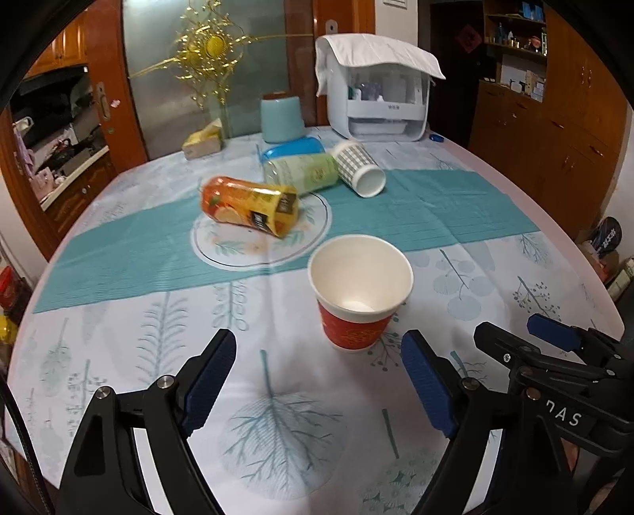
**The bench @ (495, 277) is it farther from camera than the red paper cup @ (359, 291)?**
Yes.

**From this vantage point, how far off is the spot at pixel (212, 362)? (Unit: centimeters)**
About 9 cm.

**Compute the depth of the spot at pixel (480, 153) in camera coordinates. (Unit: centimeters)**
About 161 cm.

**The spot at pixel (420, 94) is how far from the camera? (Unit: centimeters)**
About 48 cm.

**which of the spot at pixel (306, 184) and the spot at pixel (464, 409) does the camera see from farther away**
The spot at pixel (306, 184).

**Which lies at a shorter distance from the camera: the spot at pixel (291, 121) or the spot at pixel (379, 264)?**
The spot at pixel (379, 264).

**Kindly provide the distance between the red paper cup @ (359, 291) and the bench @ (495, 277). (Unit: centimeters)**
About 20 cm.

